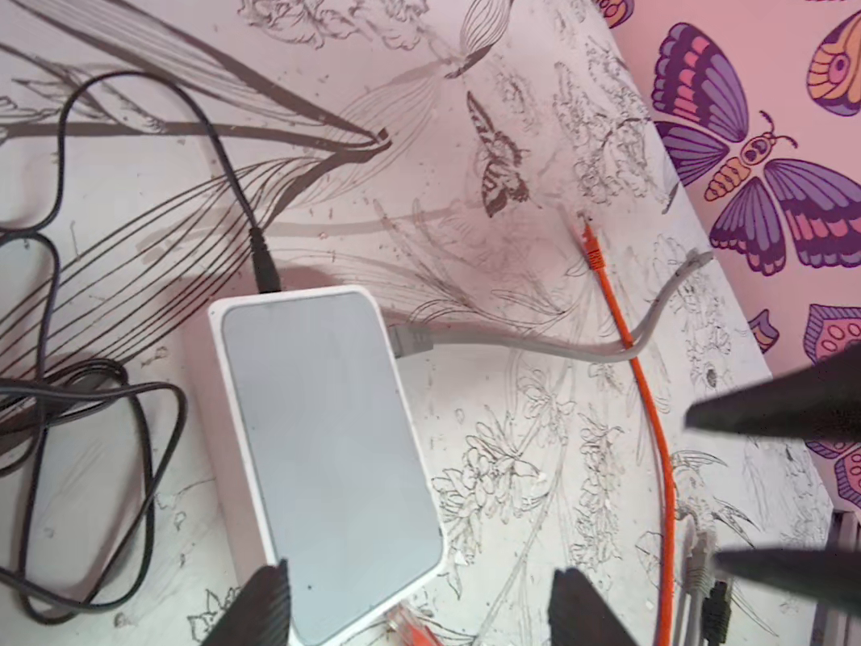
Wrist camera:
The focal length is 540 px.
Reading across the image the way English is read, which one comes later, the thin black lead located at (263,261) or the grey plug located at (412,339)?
the grey plug
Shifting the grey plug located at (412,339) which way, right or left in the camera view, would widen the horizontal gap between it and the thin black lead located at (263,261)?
right
